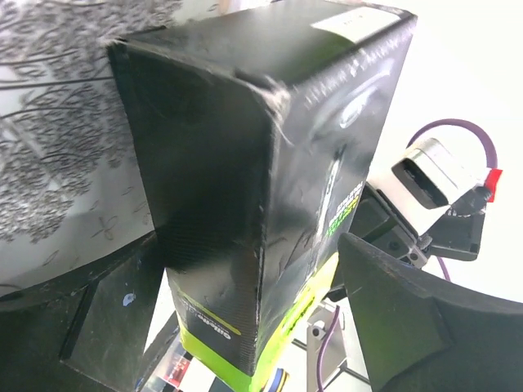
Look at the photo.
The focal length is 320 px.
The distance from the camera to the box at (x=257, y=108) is 2.6 in.
